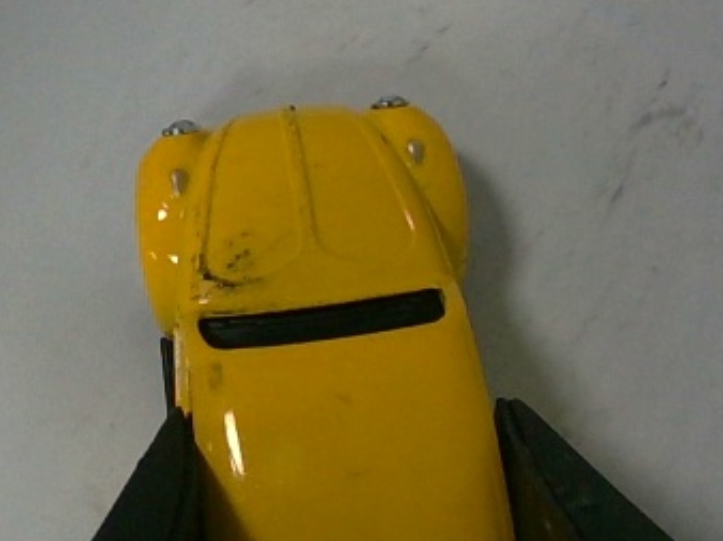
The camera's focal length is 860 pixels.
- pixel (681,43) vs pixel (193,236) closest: pixel (193,236)
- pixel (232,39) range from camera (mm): 148
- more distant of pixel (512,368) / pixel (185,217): pixel (512,368)
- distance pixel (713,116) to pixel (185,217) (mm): 91
